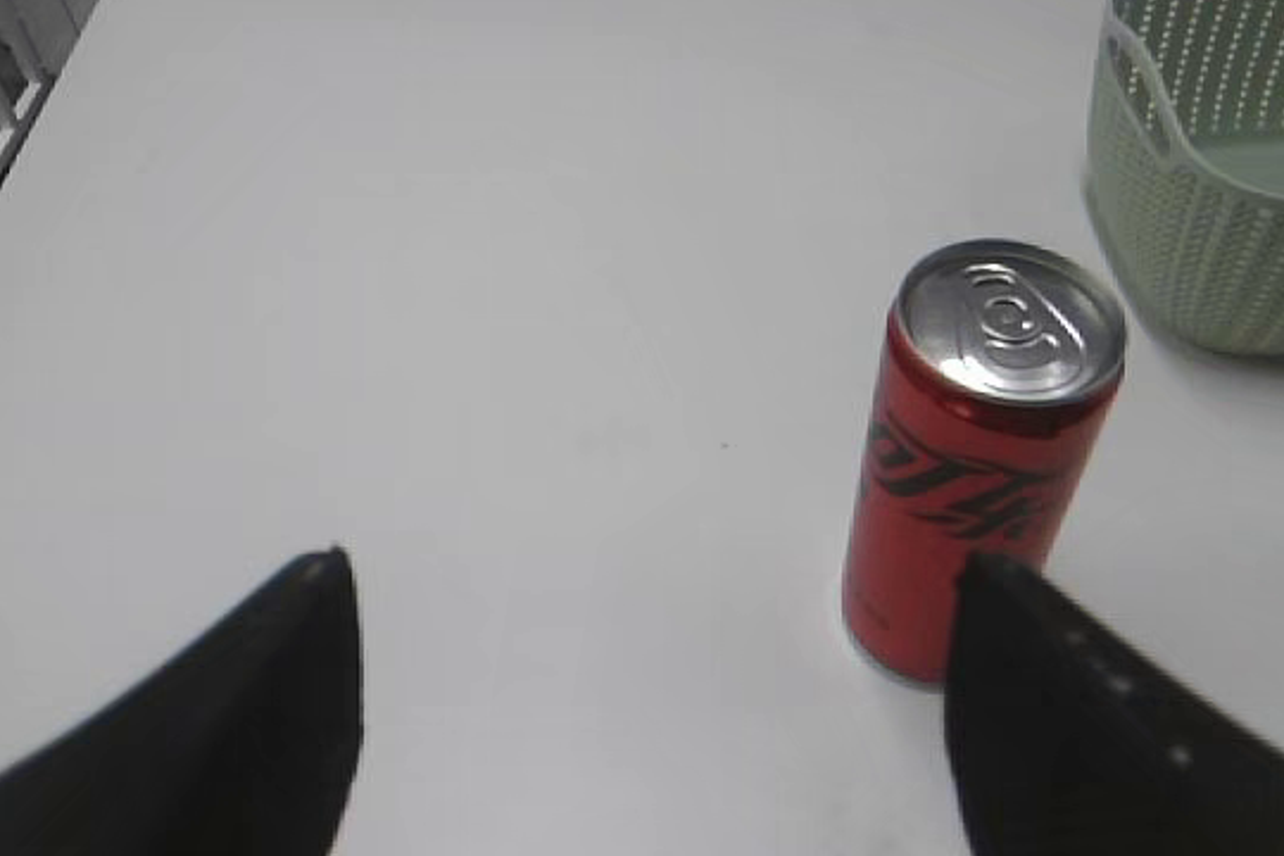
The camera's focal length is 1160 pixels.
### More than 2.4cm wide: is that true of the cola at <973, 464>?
yes

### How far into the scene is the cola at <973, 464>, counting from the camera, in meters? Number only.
0.278

